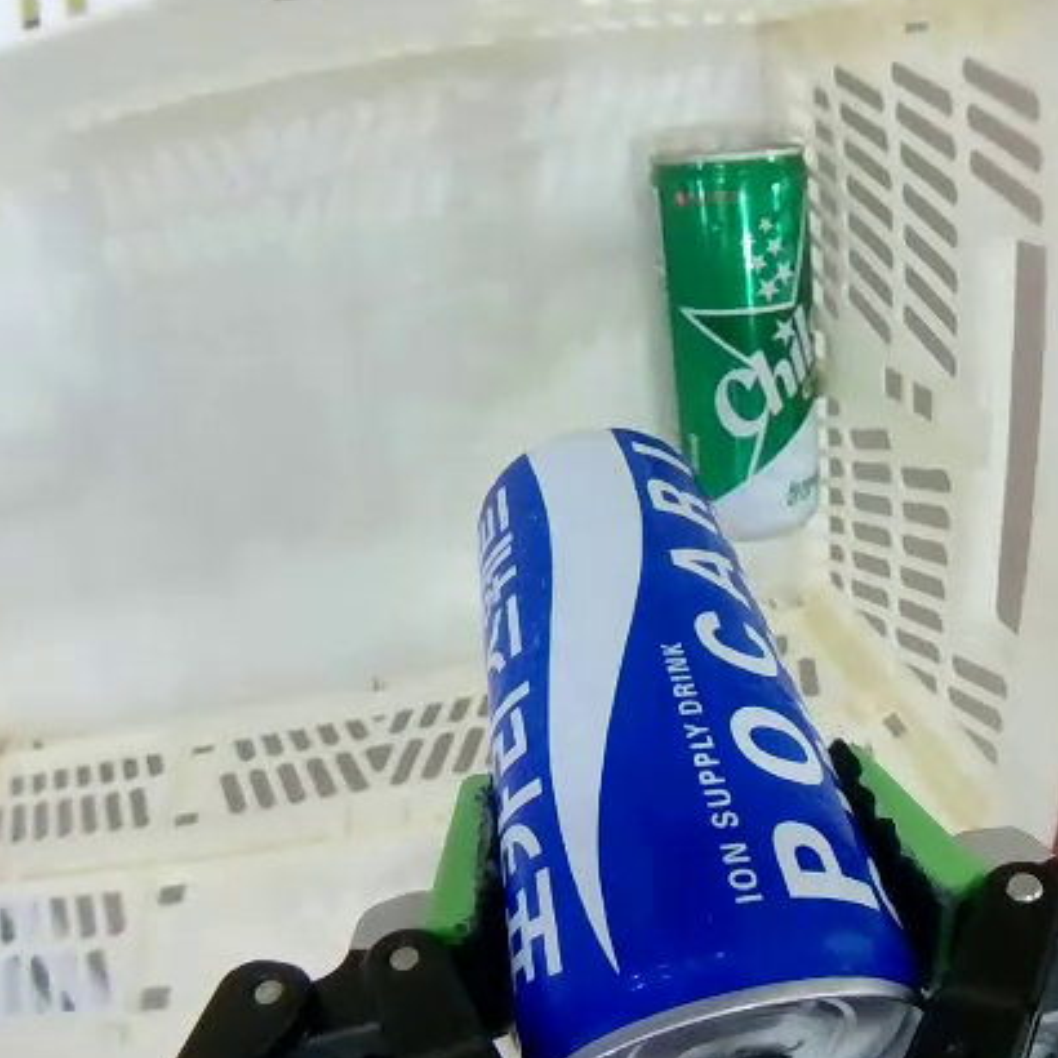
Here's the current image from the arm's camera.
**Question:** How far is the blue can at pixel <664, 778> from me, looking through this camera? (in millimeters) A rough figure will do.
**Answer:** 110 millimetres

**Question:** Could you tell me whether the green can at pixel <747, 336> would fit into a gap 20 millimetres wide?
**Answer:** No

**Question:** From the camera, how far is the green can at pixel <747, 336>? (in millimeters) A rough figure will do.
**Answer:** 294 millimetres

